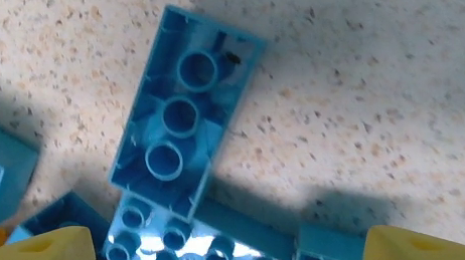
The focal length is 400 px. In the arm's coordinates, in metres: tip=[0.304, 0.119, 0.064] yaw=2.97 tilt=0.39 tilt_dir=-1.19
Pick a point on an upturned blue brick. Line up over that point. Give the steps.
Upturned blue brick: at (185, 111)
Where the gripper would land: (258, 173)
Offset right in the picture ≈ -0.021 m
Offset up in the picture ≈ 0.026 m
Picture right, in the arm's axes = (cos(yaw), sin(yaw)) = (cos(2.97), sin(2.97)) = (-0.985, 0.171)
Picture up, in the arm's axes = (-sin(yaw), cos(yaw)) = (-0.171, -0.985)
Move = offset right * picture right + offset up * picture up = -0.021 * (-0.985, 0.171) + 0.026 * (-0.171, -0.985) = (0.016, -0.029) m
Target = tip + move = (0.304, 0.119) + (0.016, -0.029) = (0.320, 0.090) m
Length of the move = sqrt(0.016^2 + (-0.029)^2) = 0.033 m
Lined up to begin with (within 0.02 m)? 0.033 >= 0.02, so no
